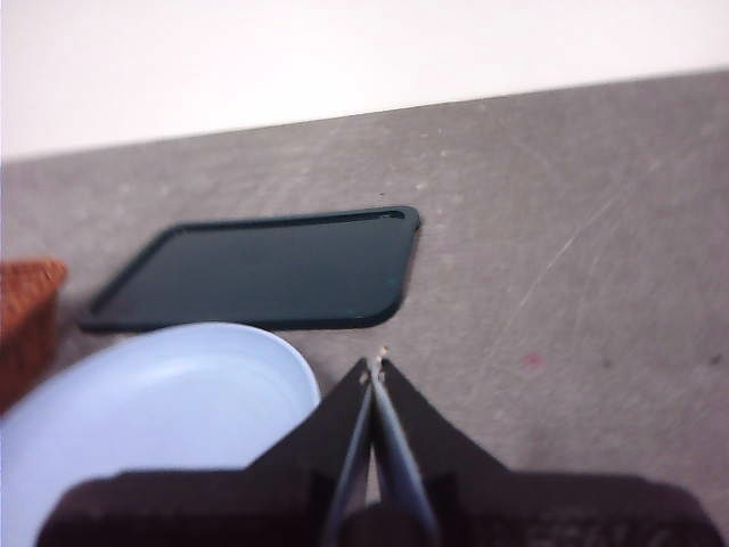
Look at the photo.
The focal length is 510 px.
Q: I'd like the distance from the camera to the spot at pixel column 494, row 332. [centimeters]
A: 32.1
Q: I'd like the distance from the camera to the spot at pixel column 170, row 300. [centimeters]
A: 41.7
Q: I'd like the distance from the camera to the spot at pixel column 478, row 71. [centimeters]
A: 72.4
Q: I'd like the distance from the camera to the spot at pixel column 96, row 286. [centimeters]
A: 47.0
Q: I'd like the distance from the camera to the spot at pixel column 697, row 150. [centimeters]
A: 47.4
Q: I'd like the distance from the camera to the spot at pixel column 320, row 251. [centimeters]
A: 43.3
